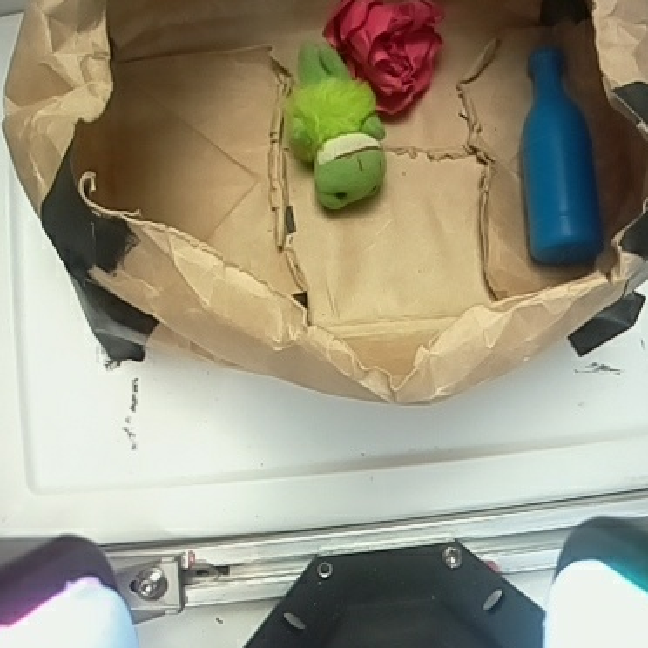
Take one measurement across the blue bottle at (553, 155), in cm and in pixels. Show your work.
Physical size ≈ 3.2 cm
Endpoints: (521, 158), (591, 153)
Size in the image = √((591 - 521)² + (158 - 153)²) = 70 px
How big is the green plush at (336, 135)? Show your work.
Physical size ≈ 8.0 cm
Endpoints: (311, 44), (354, 200)
Size in the image = √((354 - 311)² + (200 - 44)²) = 162 px
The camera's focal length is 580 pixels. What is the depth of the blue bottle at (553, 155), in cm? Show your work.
Depth = focal length × physical size / size in the image = 580 × 3.2 / 70 = 26.5 cm
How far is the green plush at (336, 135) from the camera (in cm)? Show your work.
Depth = focal length × physical size / size in the image = 580 × 8.0 / 162 = 28.6 cm
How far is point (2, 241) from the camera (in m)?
0.303
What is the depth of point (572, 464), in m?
0.286
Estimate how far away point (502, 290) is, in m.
0.287
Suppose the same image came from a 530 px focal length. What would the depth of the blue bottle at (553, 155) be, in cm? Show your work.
Depth = focal length × physical size / size in the image = 530 × 3.2 / 70 = 24.2 cm
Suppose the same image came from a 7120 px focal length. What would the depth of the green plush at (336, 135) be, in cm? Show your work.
Depth = focal length × physical size / size in the image = 7120 × 8.0 / 162 = 351.6 cm
